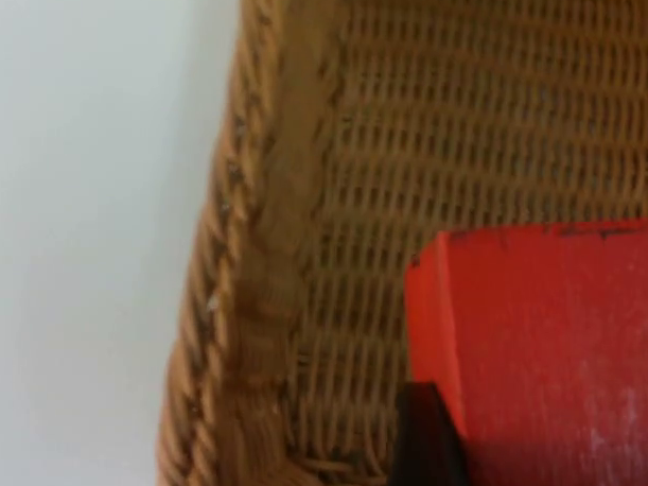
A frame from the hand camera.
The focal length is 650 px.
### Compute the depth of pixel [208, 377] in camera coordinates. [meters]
I'd say 0.174 meters.

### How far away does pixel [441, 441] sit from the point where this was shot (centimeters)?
Roughly 9.2 centimeters.

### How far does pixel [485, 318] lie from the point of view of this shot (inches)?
The camera is 3.8 inches from pixel [485, 318].

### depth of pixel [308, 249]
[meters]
Maybe 0.238 meters.

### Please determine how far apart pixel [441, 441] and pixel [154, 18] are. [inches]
Just about 9.2 inches.

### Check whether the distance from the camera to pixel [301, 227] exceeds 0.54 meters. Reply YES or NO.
NO

